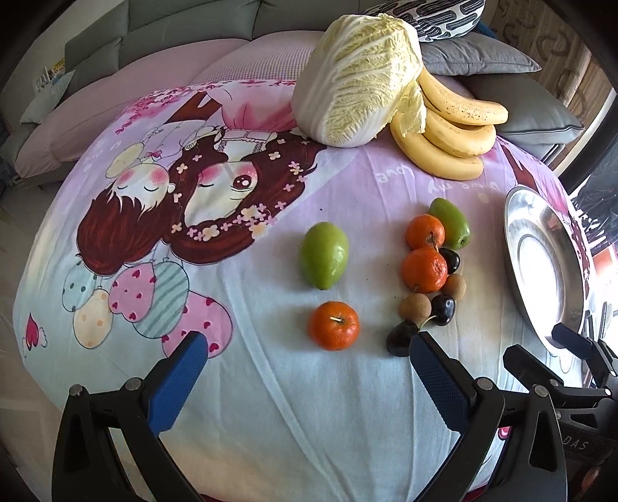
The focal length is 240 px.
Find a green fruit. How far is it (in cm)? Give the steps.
Pixel: (325, 246)
Endpoints: (309, 283), (337, 227)
Size in pixels = √((337 - 309)² + (283 - 227)²) = 63 px
Real size ≈ 5.0 cm
Distance = focal length × real size / size in pixels = 240 × 5.0 / 63 = 19.0 cm
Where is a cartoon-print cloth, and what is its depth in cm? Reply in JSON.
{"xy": [174, 229], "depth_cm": 21.3}
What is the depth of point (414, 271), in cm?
18.3
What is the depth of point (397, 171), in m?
0.246
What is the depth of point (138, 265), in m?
0.195
